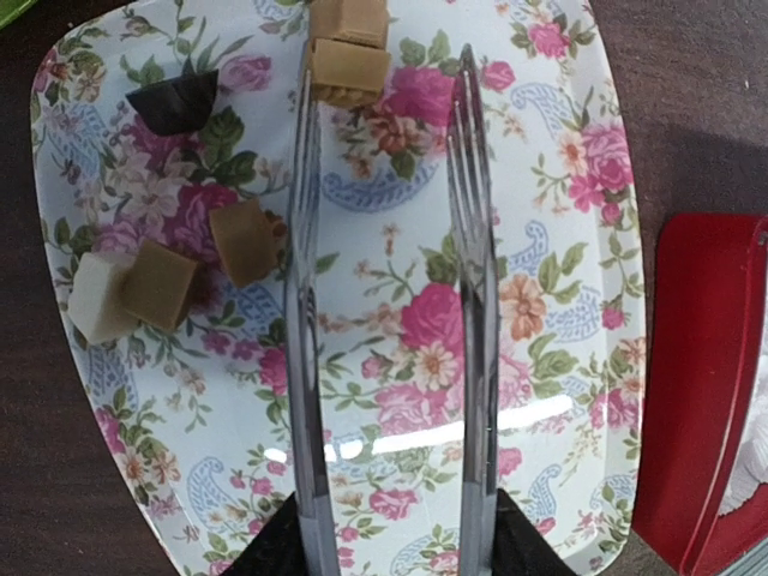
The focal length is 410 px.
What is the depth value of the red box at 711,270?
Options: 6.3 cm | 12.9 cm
12.9 cm
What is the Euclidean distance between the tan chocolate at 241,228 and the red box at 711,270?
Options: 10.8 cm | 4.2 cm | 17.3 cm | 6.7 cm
17.3 cm
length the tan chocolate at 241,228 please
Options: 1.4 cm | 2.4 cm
2.4 cm
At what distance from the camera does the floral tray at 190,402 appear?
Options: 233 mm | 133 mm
133 mm
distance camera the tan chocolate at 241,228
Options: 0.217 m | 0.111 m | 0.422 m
0.111 m
